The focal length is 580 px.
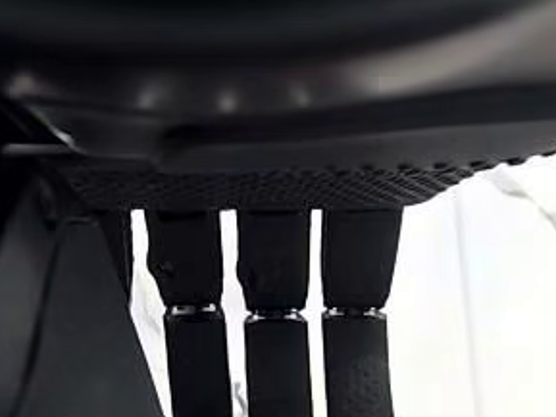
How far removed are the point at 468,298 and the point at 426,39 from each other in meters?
0.450

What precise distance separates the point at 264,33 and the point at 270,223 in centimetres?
7.0

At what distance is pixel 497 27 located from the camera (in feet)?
0.183

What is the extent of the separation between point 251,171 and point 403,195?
0.030m

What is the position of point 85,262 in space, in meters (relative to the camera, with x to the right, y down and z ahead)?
(-0.022, 0.006, 0.064)

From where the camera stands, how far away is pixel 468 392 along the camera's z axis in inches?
18.14

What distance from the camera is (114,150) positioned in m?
0.062

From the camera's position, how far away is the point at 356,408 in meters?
0.117

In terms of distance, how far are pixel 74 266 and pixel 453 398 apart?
460 mm

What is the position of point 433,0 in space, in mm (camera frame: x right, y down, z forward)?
(14, -18, 53)

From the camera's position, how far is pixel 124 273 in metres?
0.100

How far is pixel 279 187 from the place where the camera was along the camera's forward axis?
8.9cm

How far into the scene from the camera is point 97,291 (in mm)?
65

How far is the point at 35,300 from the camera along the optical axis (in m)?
0.056

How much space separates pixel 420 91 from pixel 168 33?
26 mm

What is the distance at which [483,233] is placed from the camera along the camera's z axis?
1.567 ft

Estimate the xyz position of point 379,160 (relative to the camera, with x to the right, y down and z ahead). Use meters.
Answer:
(0.013, -0.006, 0.073)
